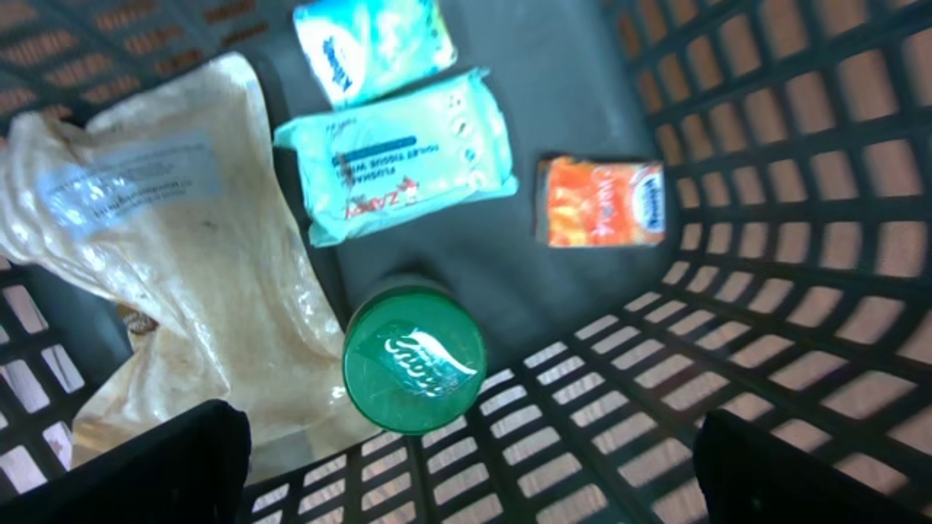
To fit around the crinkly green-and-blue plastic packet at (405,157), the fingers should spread 6.6 centimetres.
